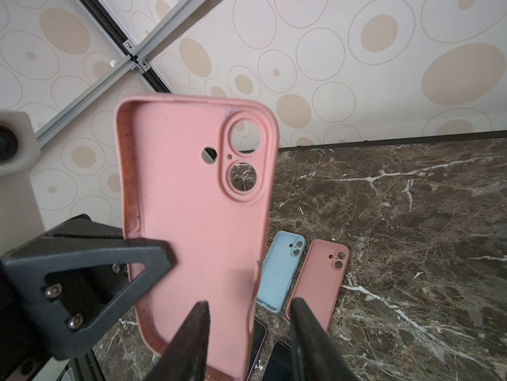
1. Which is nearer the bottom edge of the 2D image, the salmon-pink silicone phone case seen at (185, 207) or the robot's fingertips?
the robot's fingertips
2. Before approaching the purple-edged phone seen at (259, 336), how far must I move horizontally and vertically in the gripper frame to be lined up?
right 20 mm; down 308 mm
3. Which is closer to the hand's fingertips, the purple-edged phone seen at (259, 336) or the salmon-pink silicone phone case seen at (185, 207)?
salmon-pink silicone phone case
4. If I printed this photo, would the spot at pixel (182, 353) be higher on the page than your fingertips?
no
